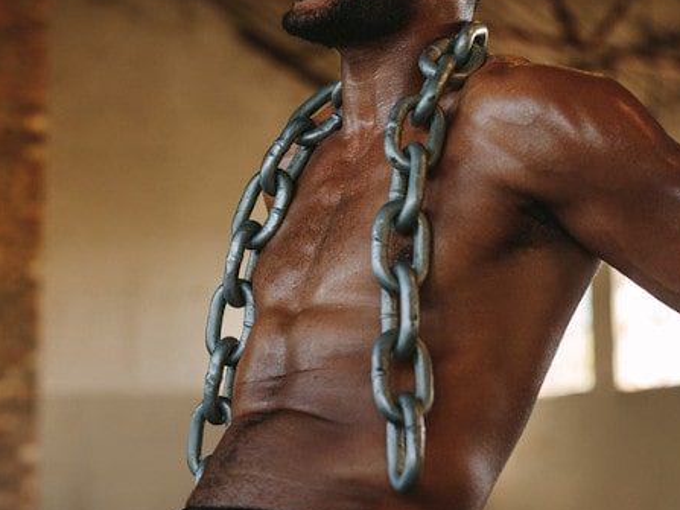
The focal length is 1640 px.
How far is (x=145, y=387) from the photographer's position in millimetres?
13316

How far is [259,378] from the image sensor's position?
169 cm

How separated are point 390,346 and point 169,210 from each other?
12312 mm

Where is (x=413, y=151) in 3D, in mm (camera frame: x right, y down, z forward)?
(71, -101, 1596)

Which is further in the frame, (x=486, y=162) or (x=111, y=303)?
(x=111, y=303)

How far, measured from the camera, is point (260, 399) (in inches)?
65.6

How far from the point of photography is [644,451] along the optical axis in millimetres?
12843

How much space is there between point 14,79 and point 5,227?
2.66ft

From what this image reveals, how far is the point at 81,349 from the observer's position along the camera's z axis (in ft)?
42.7

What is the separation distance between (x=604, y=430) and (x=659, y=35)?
3255mm

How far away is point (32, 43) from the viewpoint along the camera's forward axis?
29.8 feet

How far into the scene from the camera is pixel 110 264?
13286 millimetres

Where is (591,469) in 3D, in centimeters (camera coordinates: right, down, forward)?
(204, 174, 1329)

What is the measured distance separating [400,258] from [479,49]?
277 mm

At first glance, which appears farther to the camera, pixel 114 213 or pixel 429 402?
pixel 114 213

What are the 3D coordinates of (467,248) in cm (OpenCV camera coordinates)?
(13, -1, 160)

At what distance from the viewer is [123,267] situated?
1335 cm

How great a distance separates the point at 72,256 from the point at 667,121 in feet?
16.0

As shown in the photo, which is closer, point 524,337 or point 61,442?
point 524,337

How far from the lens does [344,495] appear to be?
1.51 metres

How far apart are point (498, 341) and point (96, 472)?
38.7ft
